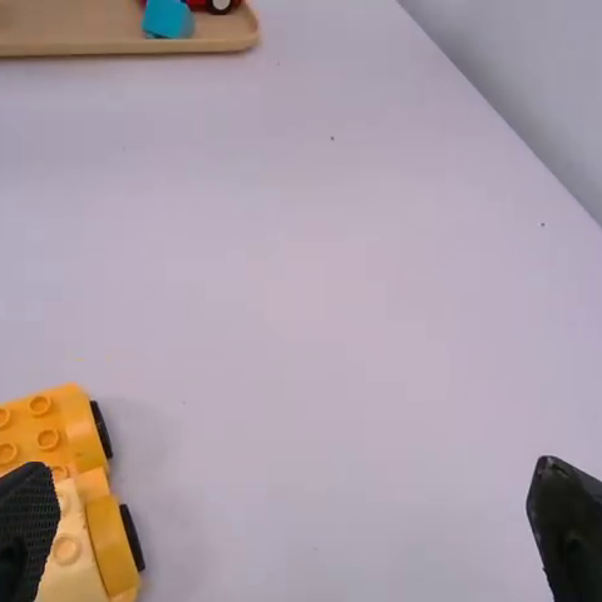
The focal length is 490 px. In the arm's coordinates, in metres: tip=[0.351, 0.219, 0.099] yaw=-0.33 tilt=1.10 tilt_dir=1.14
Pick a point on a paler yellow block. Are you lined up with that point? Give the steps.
Paler yellow block: at (69, 552)
Where the gripper would land if lowered vertically: (232, 583)
Offset right in the image ≈ -0.059 m
Offset up in the image ≈ 0.004 m
Image right, in the arm's axes = (cos(yaw), sin(yaw)) = (cos(-0.33), sin(-0.33)) = (0.946, -0.324)
Image up, in the arm's axes = (-sin(yaw), cos(yaw)) = (0.324, 0.946)
Move = offset right * image right + offset up * image up = -0.059 * (0.946, -0.324) + 0.004 * (0.324, 0.946) = (-0.055, 0.023) m
New position = tip + move = (0.351, 0.219) + (-0.055, 0.023) = (0.296, 0.242) m
Length of the move = sqrt((-0.055)^2 + 0.023^2) = 0.060 m
Lined up (within 0.02 m)? 0.060 >= 0.02, so no
